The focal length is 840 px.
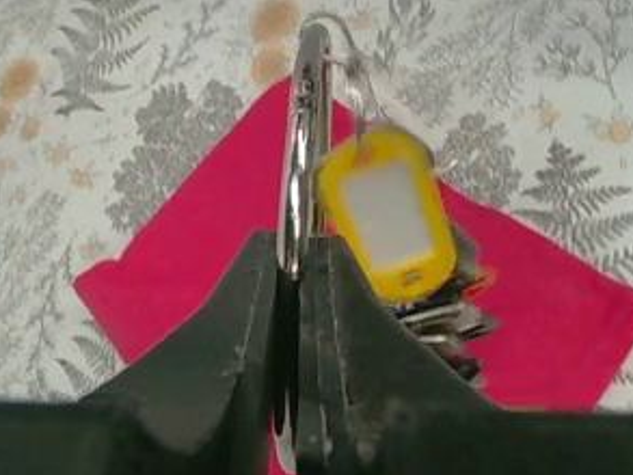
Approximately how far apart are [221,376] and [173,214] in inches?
19.22

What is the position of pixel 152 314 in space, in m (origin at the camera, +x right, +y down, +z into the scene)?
(-0.105, 0.048, 0.542)

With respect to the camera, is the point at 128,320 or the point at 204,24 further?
the point at 204,24

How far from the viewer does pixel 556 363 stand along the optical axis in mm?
443

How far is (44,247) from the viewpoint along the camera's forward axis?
2.042ft

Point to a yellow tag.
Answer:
(387, 223)

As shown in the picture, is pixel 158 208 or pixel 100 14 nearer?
pixel 158 208

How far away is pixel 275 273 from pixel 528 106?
424mm

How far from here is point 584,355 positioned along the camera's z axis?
1.449 ft

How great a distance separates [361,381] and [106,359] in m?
0.512

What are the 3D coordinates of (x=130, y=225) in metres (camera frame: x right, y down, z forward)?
(-0.132, -0.009, 0.599)

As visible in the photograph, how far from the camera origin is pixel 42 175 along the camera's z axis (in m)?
0.648

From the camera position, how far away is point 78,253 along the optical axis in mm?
608

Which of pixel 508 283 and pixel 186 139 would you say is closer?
pixel 508 283

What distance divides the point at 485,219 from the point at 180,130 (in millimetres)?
244

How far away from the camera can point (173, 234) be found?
559 millimetres

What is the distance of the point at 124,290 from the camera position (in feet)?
1.800

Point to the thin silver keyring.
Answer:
(307, 119)

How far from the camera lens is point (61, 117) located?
660 millimetres
